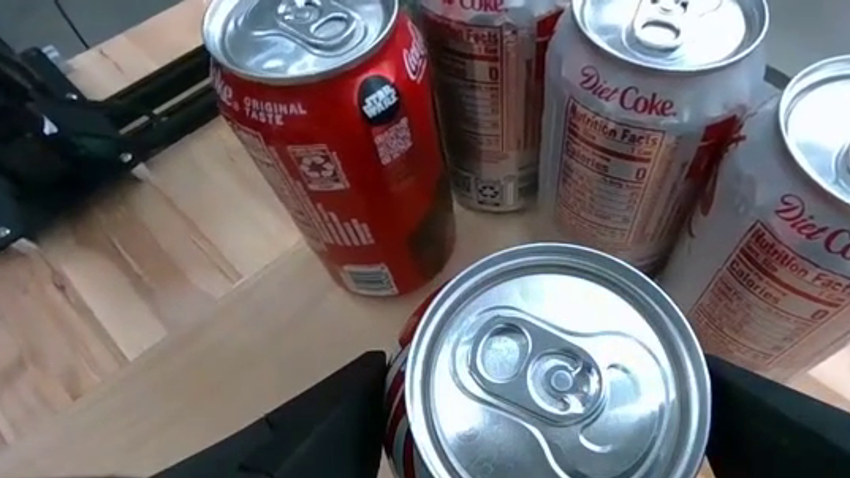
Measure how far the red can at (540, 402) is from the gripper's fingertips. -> Looks like 0.022 metres.
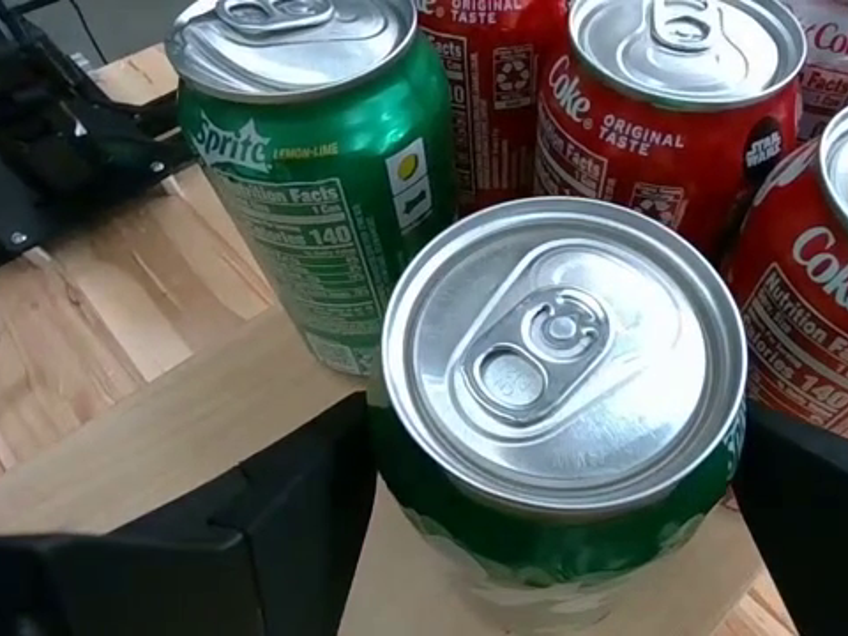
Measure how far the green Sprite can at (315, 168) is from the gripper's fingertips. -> Looks like 0.076 metres.
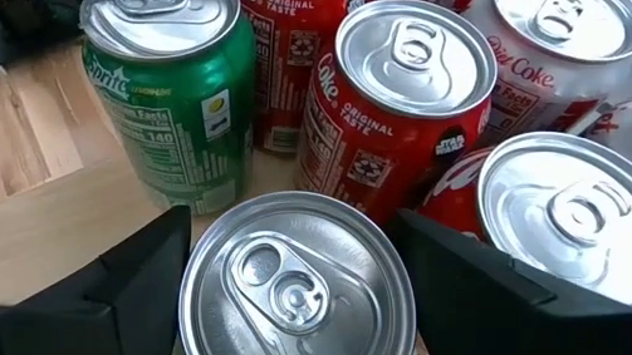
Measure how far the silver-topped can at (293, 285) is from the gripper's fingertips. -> Looks like 0.020 metres.
